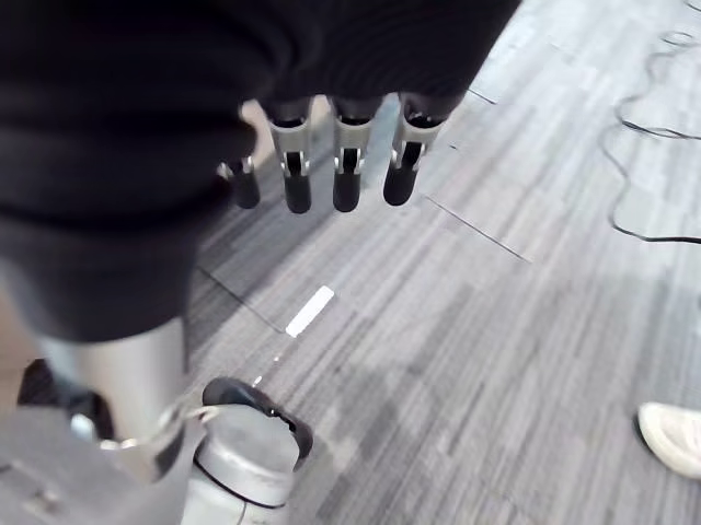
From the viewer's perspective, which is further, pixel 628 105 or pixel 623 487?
pixel 628 105

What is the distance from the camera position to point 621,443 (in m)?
0.583

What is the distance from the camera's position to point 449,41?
0.232ft

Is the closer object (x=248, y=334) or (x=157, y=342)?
(x=157, y=342)

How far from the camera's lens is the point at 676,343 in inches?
26.83

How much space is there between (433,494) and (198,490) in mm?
406

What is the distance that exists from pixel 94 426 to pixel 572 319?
2.567ft

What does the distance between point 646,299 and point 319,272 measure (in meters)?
0.687

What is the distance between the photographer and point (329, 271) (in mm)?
644

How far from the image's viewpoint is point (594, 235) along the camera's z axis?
766 mm

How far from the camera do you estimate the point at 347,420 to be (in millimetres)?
554

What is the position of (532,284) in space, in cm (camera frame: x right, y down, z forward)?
(38.5, 0.4, 69.2)

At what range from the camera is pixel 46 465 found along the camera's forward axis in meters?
0.166

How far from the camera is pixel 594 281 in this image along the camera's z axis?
2.347ft

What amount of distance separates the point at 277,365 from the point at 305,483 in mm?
180

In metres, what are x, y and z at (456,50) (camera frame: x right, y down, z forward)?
(0.024, -0.050, 0.074)

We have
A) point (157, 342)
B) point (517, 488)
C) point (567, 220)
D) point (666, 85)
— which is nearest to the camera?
point (157, 342)

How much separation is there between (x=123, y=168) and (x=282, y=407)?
552 mm

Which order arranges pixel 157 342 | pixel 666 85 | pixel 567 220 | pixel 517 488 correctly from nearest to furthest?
1. pixel 157 342
2. pixel 517 488
3. pixel 567 220
4. pixel 666 85

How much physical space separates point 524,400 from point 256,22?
0.681 m

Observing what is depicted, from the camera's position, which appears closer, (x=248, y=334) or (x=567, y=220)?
(x=248, y=334)

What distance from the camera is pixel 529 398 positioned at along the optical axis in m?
0.598

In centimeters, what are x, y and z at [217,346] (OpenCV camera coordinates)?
(-20.7, 10.6, 57.1)
